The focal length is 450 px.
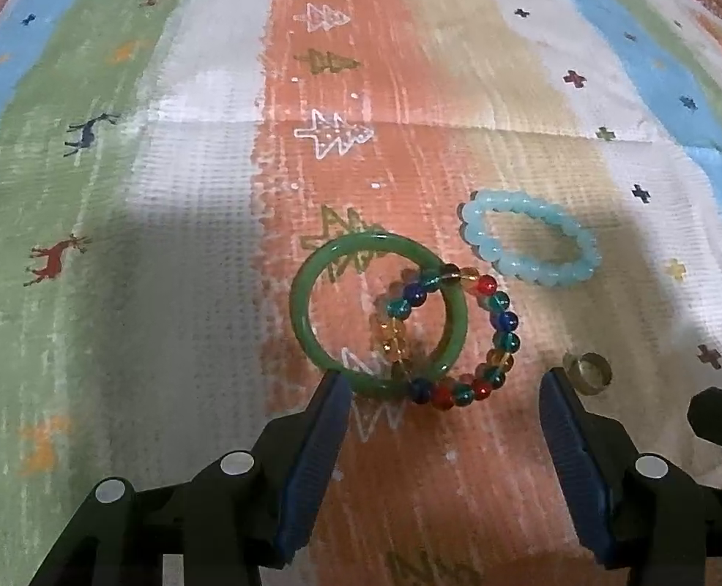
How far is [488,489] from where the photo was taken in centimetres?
15.7

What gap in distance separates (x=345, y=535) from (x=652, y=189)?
275 millimetres

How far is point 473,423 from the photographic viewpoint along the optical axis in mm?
169

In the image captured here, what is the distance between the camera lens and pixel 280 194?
0.207 meters

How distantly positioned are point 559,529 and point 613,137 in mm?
259

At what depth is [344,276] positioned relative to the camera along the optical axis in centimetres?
19.2

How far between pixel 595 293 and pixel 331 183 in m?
0.144

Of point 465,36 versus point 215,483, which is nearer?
point 215,483

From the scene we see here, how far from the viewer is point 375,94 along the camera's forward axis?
249mm

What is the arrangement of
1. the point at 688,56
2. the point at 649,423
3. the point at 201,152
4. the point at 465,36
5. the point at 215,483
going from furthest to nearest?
the point at 688,56, the point at 465,36, the point at 201,152, the point at 649,423, the point at 215,483

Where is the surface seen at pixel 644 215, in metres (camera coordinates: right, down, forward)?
(0.175, -0.048, 0.237)

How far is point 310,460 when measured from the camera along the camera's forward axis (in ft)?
0.290

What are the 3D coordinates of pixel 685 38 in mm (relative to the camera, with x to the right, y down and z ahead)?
(423, -349, 418)

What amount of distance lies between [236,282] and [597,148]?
24.0 cm

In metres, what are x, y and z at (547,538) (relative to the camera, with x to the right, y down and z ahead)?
(0.069, 0.100, 0.149)

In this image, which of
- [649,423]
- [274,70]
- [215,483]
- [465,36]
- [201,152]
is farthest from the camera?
[465,36]

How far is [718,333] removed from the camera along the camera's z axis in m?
0.204

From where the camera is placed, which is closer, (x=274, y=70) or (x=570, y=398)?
(x=570, y=398)

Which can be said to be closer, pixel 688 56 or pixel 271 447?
pixel 271 447

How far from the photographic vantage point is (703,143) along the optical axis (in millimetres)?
289

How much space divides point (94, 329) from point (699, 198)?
1.233ft

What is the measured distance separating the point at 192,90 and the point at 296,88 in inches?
2.44

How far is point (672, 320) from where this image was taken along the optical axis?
8.04 inches
